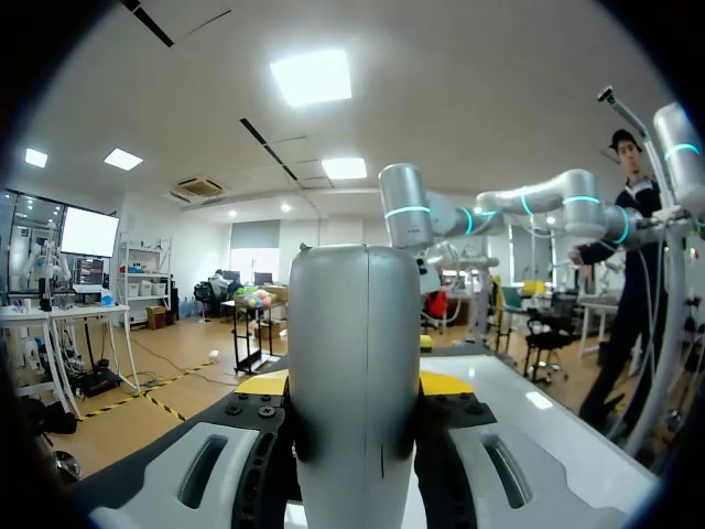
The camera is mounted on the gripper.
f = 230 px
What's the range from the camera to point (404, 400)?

~7 cm

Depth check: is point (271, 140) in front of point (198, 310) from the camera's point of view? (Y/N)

Y

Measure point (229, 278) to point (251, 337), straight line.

~214 cm

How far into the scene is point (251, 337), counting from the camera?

~323 cm

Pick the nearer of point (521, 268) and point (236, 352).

point (236, 352)

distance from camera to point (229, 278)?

~472 cm

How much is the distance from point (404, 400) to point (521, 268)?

~563 cm

